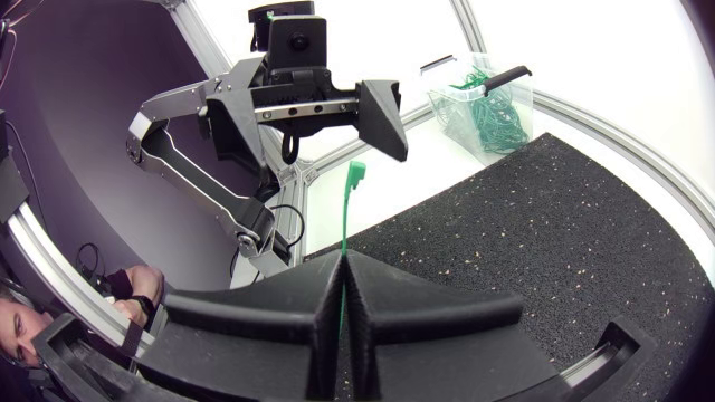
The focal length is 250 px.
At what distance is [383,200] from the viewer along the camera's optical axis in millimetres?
543

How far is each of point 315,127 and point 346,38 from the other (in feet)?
1.94

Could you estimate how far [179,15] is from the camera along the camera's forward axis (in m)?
0.49

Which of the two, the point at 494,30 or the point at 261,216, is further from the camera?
the point at 494,30

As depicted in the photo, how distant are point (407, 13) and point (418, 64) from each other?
0.17 metres

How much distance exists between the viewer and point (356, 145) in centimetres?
77.6

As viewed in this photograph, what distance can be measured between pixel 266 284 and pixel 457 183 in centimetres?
45.6

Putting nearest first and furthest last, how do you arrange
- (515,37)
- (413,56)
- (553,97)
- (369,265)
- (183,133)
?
(369,265)
(553,97)
(515,37)
(413,56)
(183,133)

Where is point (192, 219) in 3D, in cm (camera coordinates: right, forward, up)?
(-105.7, 150.4, -21.3)

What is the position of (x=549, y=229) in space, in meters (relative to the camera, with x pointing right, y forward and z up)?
(0.288, 0.274, -0.059)

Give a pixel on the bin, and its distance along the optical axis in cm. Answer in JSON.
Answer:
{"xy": [486, 95], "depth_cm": 34.4}

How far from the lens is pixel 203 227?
1586mm

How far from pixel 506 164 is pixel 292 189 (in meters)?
0.56

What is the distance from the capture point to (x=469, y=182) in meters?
0.43

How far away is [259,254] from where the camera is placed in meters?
0.42

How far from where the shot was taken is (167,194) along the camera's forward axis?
4.430ft

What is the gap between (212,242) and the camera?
63.17 inches

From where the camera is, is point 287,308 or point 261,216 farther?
point 261,216
